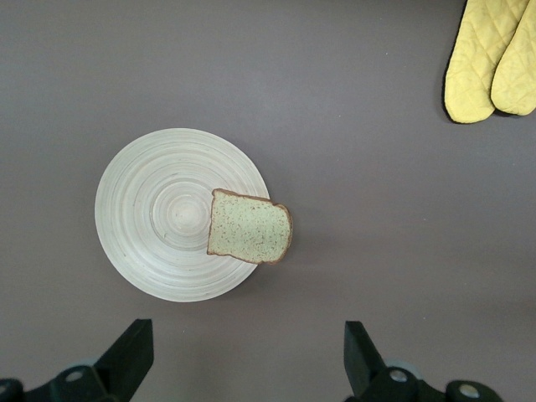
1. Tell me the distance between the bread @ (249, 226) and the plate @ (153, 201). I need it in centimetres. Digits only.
18.0
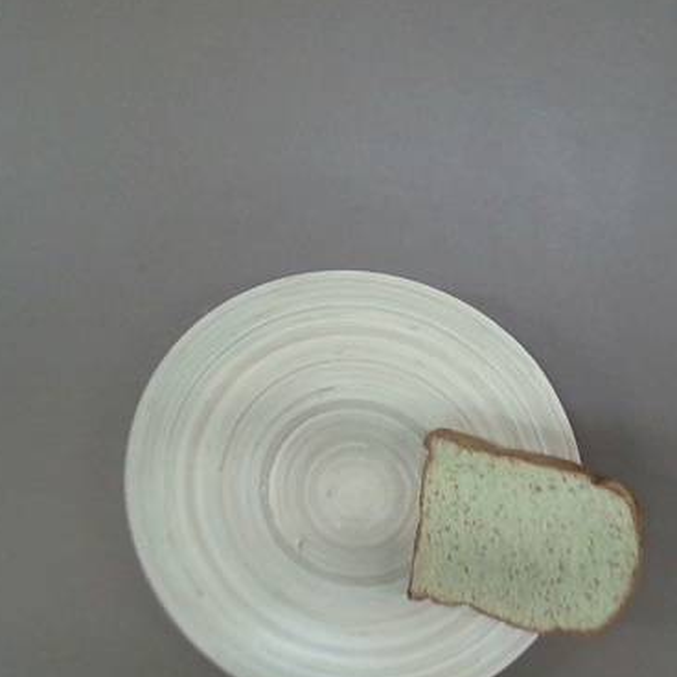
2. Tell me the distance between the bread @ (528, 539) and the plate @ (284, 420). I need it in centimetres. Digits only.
17.8
